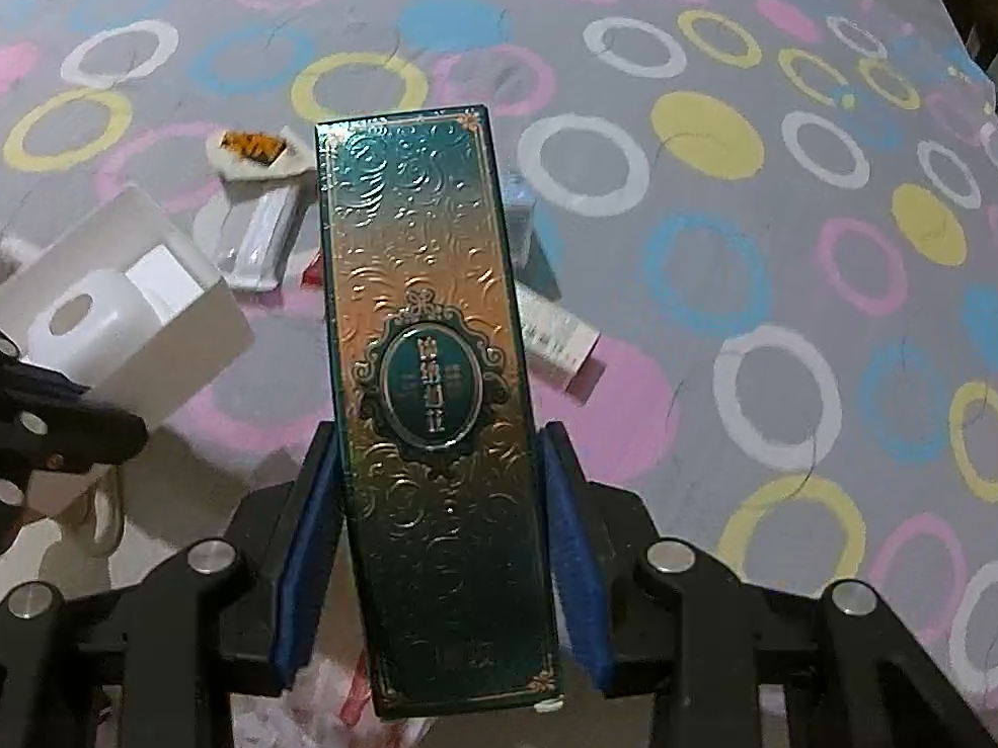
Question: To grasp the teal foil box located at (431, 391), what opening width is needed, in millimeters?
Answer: Close to 33 mm.

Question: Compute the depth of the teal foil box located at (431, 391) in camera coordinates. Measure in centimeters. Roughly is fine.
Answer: 11 cm.

